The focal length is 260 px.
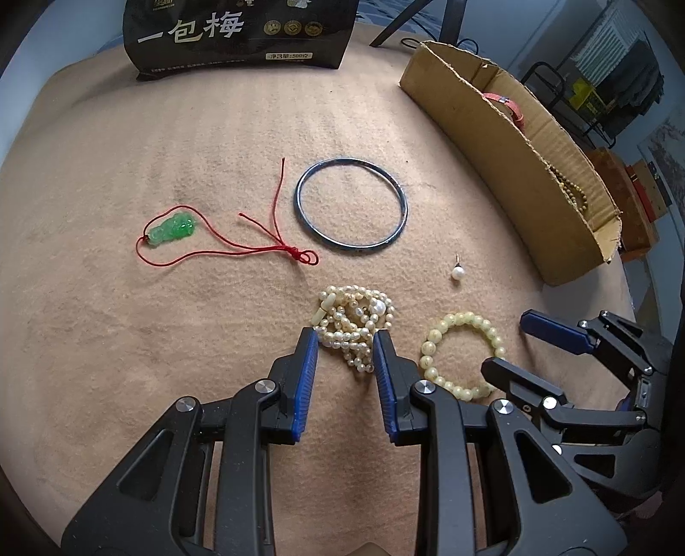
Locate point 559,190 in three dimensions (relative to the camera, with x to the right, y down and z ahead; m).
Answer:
(0.146, -0.054, 0.127)

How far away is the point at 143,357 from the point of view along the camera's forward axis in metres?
0.10

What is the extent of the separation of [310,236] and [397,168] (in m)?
0.09

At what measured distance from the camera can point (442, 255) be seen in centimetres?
15.7

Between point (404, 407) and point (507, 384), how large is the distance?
82 mm

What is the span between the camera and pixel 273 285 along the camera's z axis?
0.419ft

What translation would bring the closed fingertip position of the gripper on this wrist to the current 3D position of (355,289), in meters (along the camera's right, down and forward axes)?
(0.006, -0.025, 0.005)

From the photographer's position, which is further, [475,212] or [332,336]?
[475,212]

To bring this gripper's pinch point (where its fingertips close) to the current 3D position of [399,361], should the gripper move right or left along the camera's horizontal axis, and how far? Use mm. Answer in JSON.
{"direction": "right", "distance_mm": 22}

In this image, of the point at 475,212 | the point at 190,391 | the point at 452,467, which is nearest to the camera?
the point at 452,467

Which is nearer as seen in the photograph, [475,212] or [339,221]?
[339,221]

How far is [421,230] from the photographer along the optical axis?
160mm

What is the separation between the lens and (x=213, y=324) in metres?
0.11

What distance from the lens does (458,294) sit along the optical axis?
151 millimetres

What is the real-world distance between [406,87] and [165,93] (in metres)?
0.24

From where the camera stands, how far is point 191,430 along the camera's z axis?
53 millimetres

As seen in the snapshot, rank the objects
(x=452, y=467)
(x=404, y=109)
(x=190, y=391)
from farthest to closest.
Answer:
1. (x=404, y=109)
2. (x=190, y=391)
3. (x=452, y=467)

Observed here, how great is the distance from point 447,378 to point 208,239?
15.1cm

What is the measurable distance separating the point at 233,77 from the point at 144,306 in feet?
0.69

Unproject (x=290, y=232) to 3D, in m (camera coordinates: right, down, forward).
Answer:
(-0.028, -0.020, 0.139)

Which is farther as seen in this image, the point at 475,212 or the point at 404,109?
the point at 404,109

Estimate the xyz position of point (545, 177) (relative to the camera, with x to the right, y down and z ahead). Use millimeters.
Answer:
(139, -64, 134)

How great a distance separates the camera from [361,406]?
0.12 m

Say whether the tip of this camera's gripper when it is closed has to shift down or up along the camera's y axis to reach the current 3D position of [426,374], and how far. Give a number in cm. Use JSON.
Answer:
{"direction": "down", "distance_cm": 2.0}

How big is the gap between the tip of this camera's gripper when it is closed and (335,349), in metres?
0.008

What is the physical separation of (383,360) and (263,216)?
98 millimetres

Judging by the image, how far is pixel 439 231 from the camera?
6.42 inches
